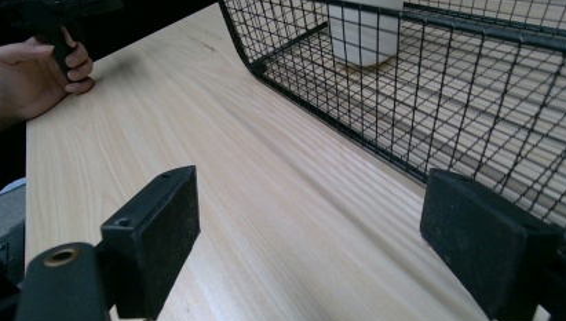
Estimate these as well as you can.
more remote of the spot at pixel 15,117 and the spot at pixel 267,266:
The spot at pixel 15,117.
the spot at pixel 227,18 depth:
31 centimeters.
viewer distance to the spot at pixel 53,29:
36 centimeters.
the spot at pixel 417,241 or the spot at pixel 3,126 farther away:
The spot at pixel 3,126.
